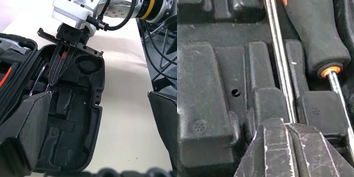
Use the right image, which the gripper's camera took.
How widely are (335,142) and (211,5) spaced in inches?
3.35

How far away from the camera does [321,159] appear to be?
0.235ft

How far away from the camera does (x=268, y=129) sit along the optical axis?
89mm

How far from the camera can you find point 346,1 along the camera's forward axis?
0.15 meters

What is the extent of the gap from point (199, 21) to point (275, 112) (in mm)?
63

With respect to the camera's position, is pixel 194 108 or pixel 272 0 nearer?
pixel 194 108

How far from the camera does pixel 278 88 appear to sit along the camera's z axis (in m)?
0.13

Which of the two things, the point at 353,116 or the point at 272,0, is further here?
the point at 272,0

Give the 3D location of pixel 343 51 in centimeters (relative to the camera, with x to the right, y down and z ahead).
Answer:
(3.4, -1.6, 13.4)

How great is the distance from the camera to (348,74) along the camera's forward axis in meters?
0.14

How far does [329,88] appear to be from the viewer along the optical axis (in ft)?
0.44

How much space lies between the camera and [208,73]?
11.9cm

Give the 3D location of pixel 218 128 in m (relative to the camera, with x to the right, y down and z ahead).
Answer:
(-0.017, 0.014, 0.109)

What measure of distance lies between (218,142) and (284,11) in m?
0.08

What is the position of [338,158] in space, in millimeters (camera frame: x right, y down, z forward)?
(18, 17, 73)

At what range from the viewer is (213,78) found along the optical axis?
0.12 m

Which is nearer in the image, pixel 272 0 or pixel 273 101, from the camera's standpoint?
pixel 273 101

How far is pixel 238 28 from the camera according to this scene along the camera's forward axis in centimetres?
15.1

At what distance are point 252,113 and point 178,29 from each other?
0.06m

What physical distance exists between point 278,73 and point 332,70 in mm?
24
